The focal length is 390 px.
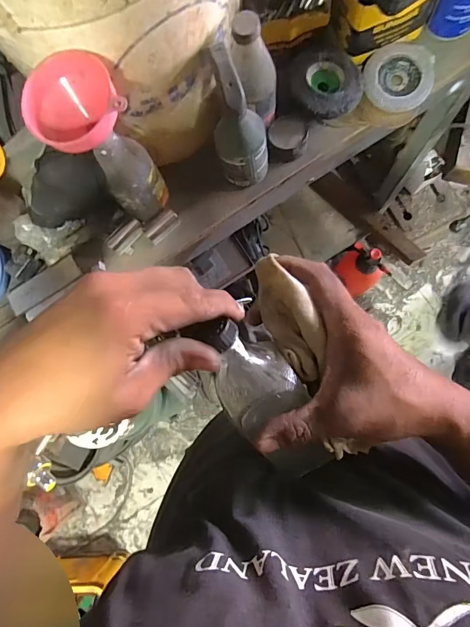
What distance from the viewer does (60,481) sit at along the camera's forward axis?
47.60 inches

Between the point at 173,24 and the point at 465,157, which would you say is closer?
the point at 173,24

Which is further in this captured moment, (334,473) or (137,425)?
(137,425)

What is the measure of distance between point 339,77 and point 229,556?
0.553m

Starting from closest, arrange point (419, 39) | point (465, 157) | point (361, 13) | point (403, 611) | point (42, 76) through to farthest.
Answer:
point (403, 611) → point (42, 76) → point (361, 13) → point (419, 39) → point (465, 157)

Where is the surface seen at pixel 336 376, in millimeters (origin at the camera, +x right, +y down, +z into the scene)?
(73, 46, 285)

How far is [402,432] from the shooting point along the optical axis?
28.1 centimetres

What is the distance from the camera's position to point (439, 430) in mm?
281

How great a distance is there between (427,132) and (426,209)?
2.371 feet

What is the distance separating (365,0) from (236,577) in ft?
1.972

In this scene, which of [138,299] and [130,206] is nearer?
[138,299]

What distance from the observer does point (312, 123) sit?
0.542m

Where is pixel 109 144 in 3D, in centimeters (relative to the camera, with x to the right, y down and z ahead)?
(-13.2, -17.6, 41.9)

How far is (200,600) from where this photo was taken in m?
0.223

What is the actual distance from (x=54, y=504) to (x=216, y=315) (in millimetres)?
1439

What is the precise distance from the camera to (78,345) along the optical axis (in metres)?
0.215

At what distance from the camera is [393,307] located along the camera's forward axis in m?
1.485

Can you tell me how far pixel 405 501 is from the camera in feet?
0.989

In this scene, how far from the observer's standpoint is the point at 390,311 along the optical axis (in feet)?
4.879

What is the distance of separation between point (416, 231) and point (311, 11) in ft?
3.649

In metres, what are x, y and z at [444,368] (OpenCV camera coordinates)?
(0.758, 0.202, 1.433)

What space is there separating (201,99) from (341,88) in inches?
7.24

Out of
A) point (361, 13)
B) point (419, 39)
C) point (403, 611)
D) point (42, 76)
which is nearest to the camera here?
point (403, 611)
